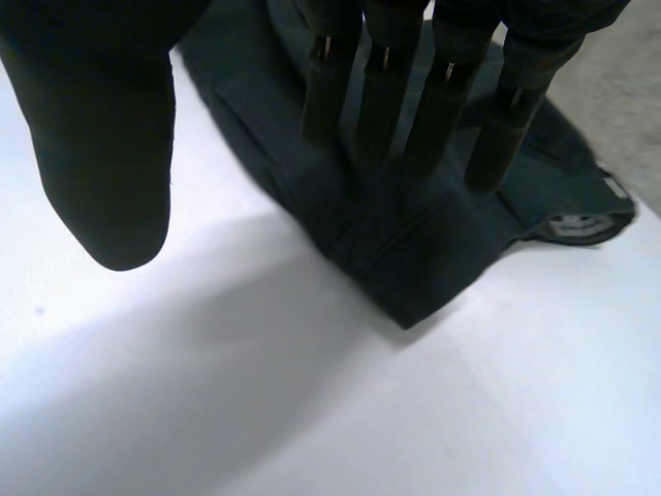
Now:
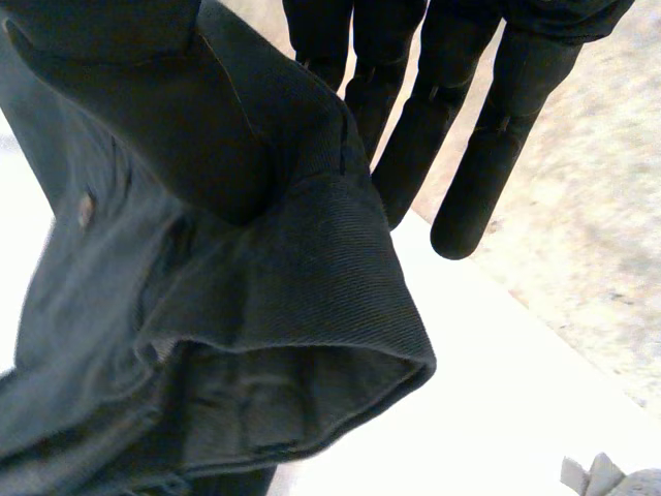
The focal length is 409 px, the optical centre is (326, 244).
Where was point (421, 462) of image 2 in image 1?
[580, 333]
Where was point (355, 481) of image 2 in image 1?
[514, 327]
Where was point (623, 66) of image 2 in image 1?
out of view
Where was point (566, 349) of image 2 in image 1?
out of view
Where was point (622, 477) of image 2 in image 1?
out of view
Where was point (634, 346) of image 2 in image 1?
out of view
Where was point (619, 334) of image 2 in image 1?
out of view
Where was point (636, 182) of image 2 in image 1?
out of view
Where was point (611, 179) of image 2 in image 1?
out of view
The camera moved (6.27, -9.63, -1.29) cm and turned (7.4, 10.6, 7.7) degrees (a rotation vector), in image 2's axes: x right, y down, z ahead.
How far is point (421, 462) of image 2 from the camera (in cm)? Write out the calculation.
Match in image 1: (580, 333)
Lens distortion: small
With the camera's turn undone = (580, 333) rotated by (-7.4, -10.6, -7.7) degrees = (503, 351)
Parallax in y = 351 - 462 = -111 px
Pixels from centre = 351 - 244 = 107 px
Depth = (focal length · move down - pixels from centre · move ahead) / parallax = (409 · (-9.63) - 107 · (-1.29)) / (-111) = (-3938.67 - (-138.03)) / (-111) = -3800.64 / (-111) = 34.2 cm
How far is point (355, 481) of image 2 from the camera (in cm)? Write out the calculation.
Match in image 1: (514, 327)
Lens distortion: small
With the camera's turn undone = (514, 327) rotated by (-7.4, -10.6, -7.7) degrees = (445, 356)
Parallax in y = 356 - 481 = -125 px
Pixels from centre = 356 - 244 = 112 px
Depth = (focal length · move down - pixels from centre · move ahead) / parallax = (409 · (-9.63) - 112 · (-1.29)) / (-125) = (-3938.67 - (-144.48)) / (-125) = -3794.19 / (-125) = 30.4 cm
